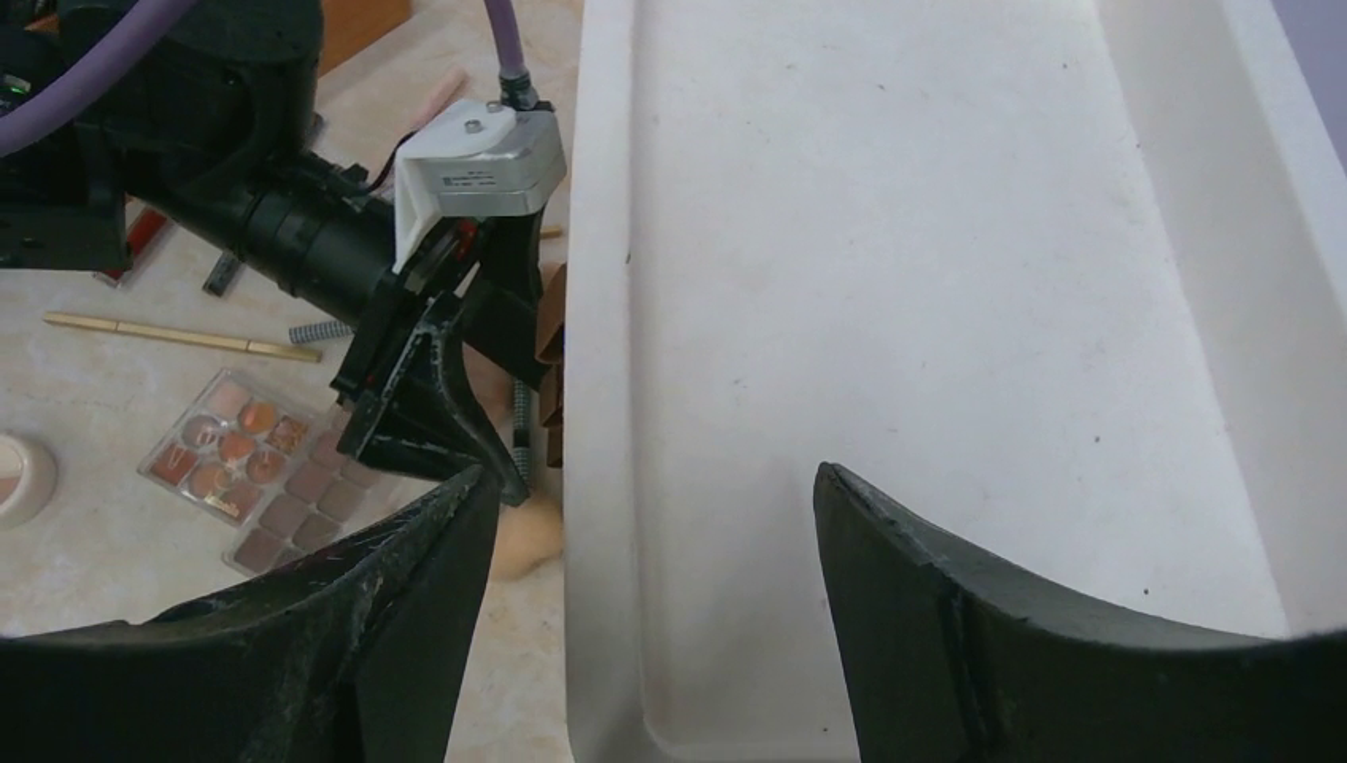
Is the palette near 226,457 more than 43 mm wide, edge to edge? True or false?
True.
How far does the palette near 226,457 sit from the gold pencil near 77,321? I need it in millimetres. Digits only.
123
depth of the gold pencil near 77,321
I need it in millimetres. Digits only.
392
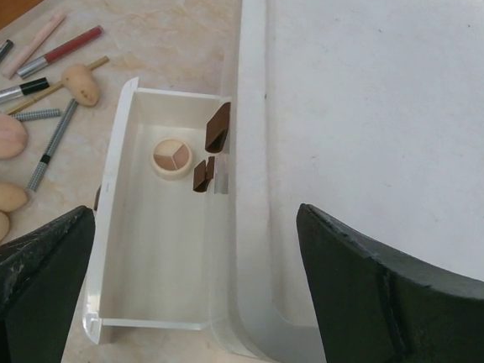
Is the small round compact near 171,160 more than 21 mm wide, edge to edge? True or false?
True.
How far does the small round compact near 171,160 sit from the brown clip near 218,123? I need it in millimetres. Digits only.
194
depth of the small round compact near 171,160
I need it in millimetres. Digits only.
425
